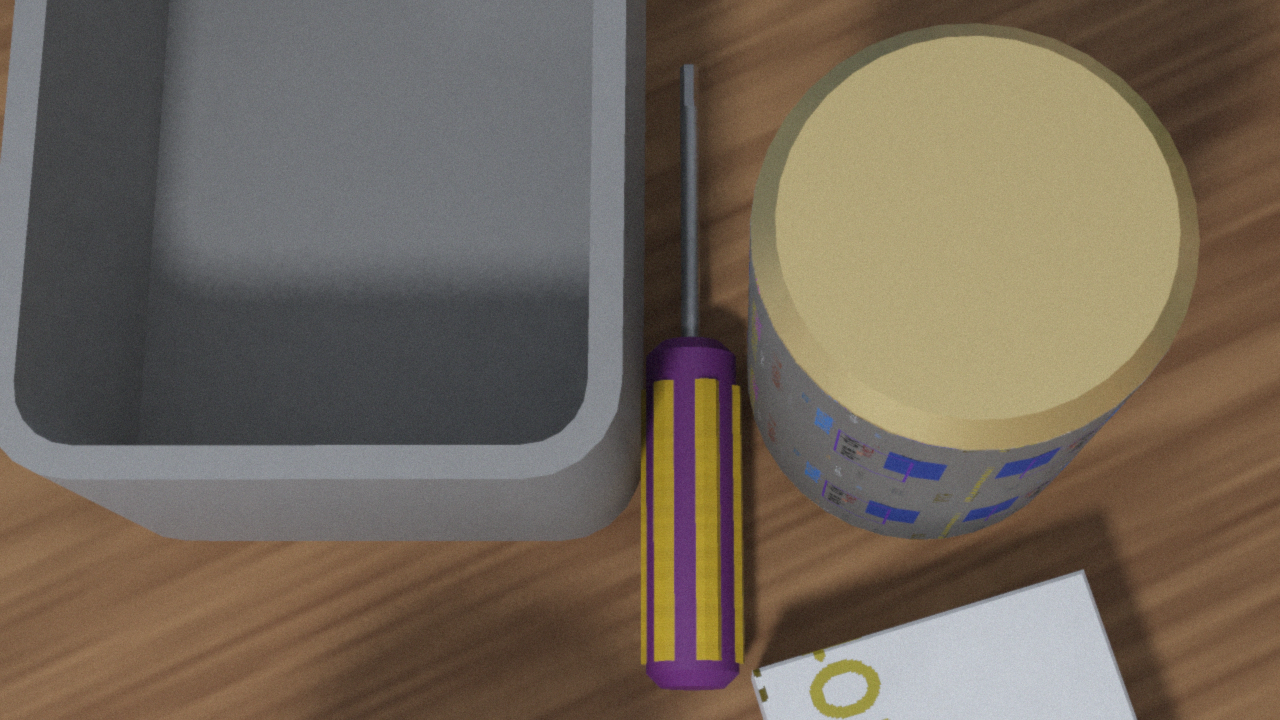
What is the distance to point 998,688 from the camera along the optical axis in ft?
1.234

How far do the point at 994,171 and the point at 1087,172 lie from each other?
0.015 meters

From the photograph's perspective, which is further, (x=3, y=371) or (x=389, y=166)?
(x=389, y=166)

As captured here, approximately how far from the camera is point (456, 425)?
1.377 ft

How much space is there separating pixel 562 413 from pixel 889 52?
0.131 meters

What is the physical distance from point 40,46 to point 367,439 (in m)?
0.109

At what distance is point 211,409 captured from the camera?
423 millimetres

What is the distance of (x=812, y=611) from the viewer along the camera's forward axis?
409 mm

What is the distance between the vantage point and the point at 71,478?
0.345 meters

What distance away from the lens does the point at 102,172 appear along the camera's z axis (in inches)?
15.72

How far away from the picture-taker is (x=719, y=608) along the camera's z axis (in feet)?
1.285

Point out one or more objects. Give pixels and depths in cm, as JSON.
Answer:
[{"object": "can", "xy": [959, 274], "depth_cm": 31.2}]

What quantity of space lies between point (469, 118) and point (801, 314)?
0.489ft

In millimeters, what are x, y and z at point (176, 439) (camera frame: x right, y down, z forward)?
(-102, 18, 422)

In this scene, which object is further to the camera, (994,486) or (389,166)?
(389,166)

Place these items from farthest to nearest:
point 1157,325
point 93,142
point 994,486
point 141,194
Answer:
1. point 141,194
2. point 93,142
3. point 994,486
4. point 1157,325

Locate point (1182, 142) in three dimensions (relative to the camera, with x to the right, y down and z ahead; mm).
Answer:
(122, -49, 430)

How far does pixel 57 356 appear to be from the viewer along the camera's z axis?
0.372 metres
